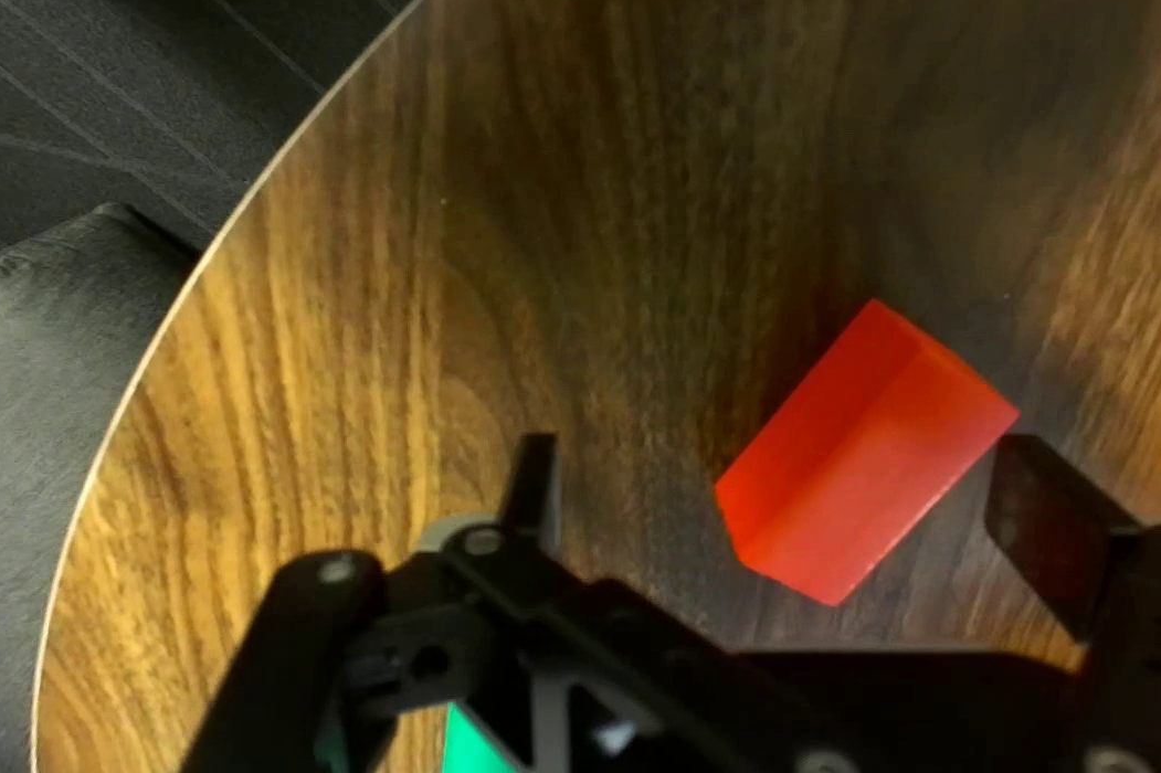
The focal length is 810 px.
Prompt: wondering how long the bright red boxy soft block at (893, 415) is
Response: 0.060 meters

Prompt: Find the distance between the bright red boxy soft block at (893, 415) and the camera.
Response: 0.160 meters

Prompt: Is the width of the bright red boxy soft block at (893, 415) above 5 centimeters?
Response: no

